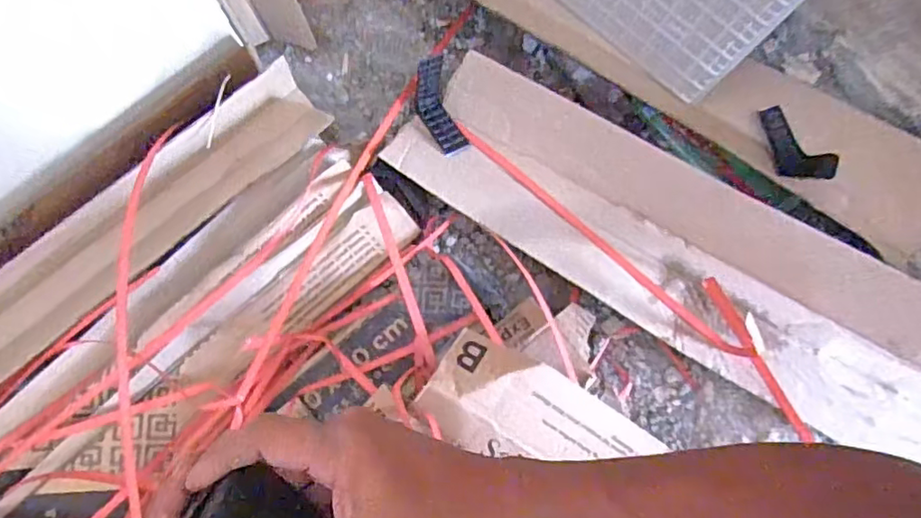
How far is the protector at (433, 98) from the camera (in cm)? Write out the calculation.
Endpoints: (422, 59), (450, 154)
True size ≈ 10.1 cm
Size in pixels = √((450 - 422)² + (154 - 59)²) = 99 px
Focal length ≈ 590 px
Depth = focal length · true size / size in pixels = 590 · 10.1 / 99 = 60.2 cm
